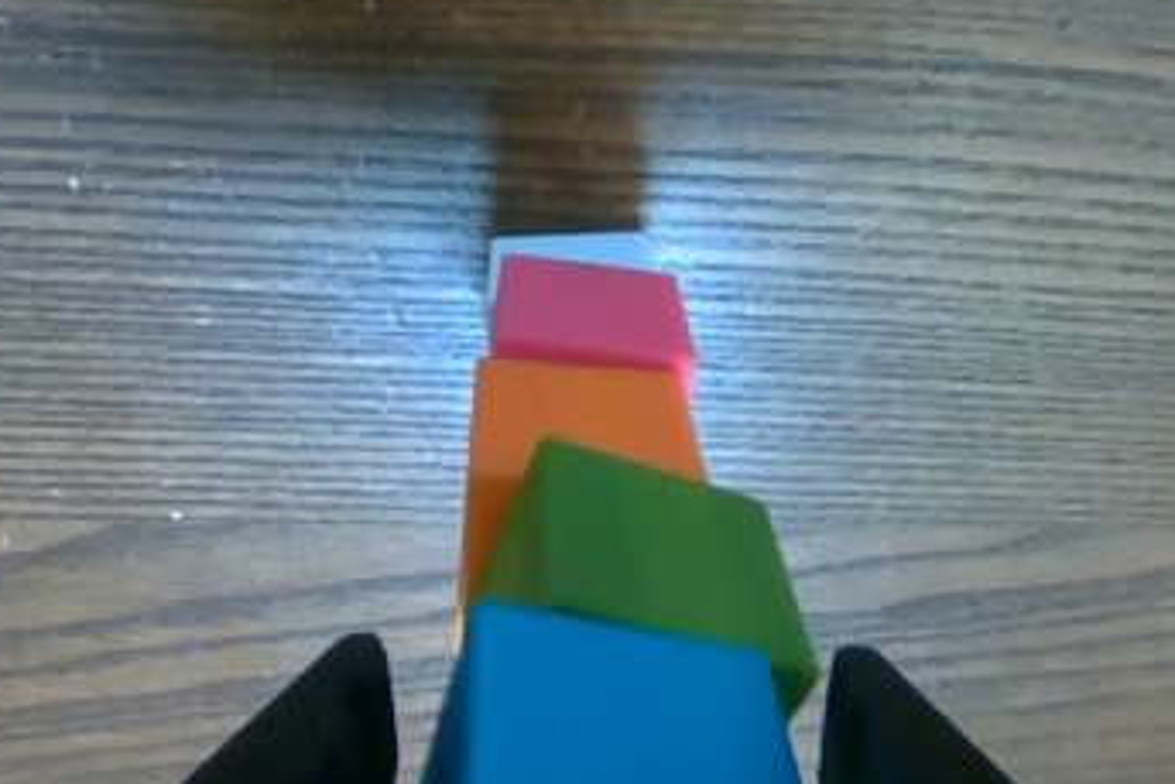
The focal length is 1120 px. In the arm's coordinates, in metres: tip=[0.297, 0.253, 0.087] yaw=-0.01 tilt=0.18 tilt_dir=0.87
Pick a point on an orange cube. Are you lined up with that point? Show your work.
Orange cube: at (611, 409)
Where the gripper would land: (581, 269)
Error right in the image ≈ 0.002 m
Error up in the image ≈ 0.005 m (measured in the arm's xy plane; from this camera angle, the point appears below the landing spot)
Image right, in the arm's axes = (cos(yaw), sin(yaw)) = (cos(-0.01), sin(-0.01)) = (1.000, -0.010)
Image up, in the arm's axes = (-sin(yaw), cos(yaw)) = (0.010, 1.000)
Move = error right * image right + error up * image up = 0.002 * (1.000, -0.010) + 0.005 * (0.010, 1.000) = (0.002, 0.005) m
New position = tip + move = (0.297, 0.253) + (0.002, 0.005) = (0.299, 0.258) m
Length of the move = sqrt(0.002^2 + 0.005^2) = 0.005 m
Lined up (within 0.02 m)? 0.005 < 0.02, so yes
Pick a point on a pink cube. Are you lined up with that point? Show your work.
Pink cube: at (587, 313)
Where the gripper would land: (581, 269)
Error right in the image ≈ 0.000 m
Error up in the image ≈ 0.008 m (measured in the arm's xy plane; from this camera angle, the point appears below the landing spot)
Image right, in the arm's axes = (cos(yaw), sin(yaw)) = (cos(-0.01), sin(-0.01)) = (1.000, -0.010)
Image up, in the arm's axes = (-sin(yaw), cos(yaw)) = (0.010, 1.000)
Move = error right * image right + error up * image up = 0.000 * (1.000, -0.010) + 0.008 * (0.010, 1.000) = (0.000, 0.008) m
New position = tip + move = (0.297, 0.253) + (0.000, 0.008) = (0.297, 0.261) m
Length of the move = sqrt(0.000^2 + 0.008^2) = 0.008 m
Lined up (within 0.02 m)? 0.008 < 0.02, so yes
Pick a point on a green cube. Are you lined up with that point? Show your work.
Green cube: at (642, 549)
Where the gripper would land: (581, 269)
Error right in the image ≈ 0.003 m
Error up in the image ≈ 0.010 m (measured in the arm's xy plane; from this camera angle, the point appears below the landing spot)
Image right, in the arm's axes = (cos(yaw), sin(yaw)) = (cos(-0.01), sin(-0.01)) = (1.000, -0.010)
Image up, in the arm's axes = (-sin(yaw), cos(yaw)) = (0.010, 1.000)
Move = error right * image right + error up * image up = 0.003 * (1.000, -0.010) + 0.010 * (0.010, 1.000) = (0.003, 0.010) m
New position = tip + move = (0.297, 0.253) + (0.003, 0.010) = (0.300, 0.263) m
Length of the move = sqrt(0.003^2 + 0.010^2) = 0.010 m
Lined up (within 0.02 m)? 0.010 < 0.02, so yes
